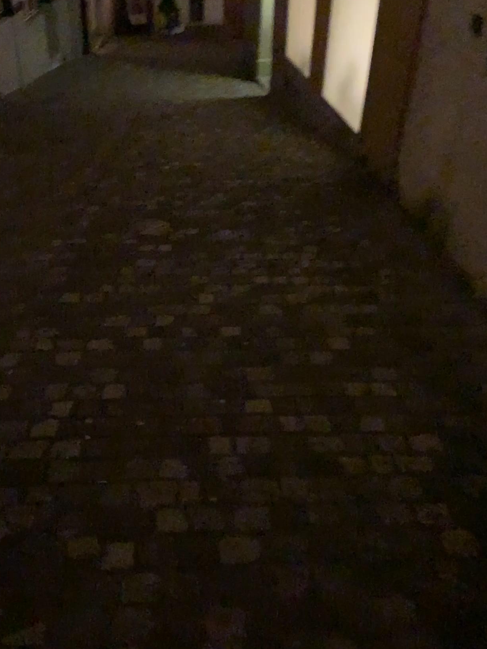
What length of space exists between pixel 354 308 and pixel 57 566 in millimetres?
1676

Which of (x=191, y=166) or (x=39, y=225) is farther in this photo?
(x=191, y=166)

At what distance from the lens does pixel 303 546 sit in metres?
1.58

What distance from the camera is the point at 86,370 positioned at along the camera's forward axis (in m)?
2.25

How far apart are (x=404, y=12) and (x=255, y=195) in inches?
61.1

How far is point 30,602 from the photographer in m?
1.41

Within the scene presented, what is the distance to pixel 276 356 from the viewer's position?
2381 millimetres

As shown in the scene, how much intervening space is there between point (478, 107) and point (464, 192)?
0.38m

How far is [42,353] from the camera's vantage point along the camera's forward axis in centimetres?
235

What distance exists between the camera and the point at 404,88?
431 cm

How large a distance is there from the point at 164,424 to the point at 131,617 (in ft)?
2.26

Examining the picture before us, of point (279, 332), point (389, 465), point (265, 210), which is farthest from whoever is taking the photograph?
point (265, 210)

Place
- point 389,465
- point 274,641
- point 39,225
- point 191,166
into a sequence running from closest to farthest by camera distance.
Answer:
point 274,641
point 389,465
point 39,225
point 191,166

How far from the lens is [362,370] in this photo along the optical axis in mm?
2306

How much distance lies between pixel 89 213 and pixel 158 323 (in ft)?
4.83

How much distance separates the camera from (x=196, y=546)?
5.17 feet

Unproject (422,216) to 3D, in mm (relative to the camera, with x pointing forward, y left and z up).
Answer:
(3518, -997, 601)

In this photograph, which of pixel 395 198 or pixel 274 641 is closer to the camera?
pixel 274 641

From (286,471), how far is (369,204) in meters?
2.63

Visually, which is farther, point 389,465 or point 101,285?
point 101,285

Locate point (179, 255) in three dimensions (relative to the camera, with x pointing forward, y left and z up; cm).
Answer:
(323, 33, 36)

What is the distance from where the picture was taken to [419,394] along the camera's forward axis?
2.18 meters

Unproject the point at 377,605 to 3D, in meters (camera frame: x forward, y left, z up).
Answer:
(1.42, -0.30, -0.63)
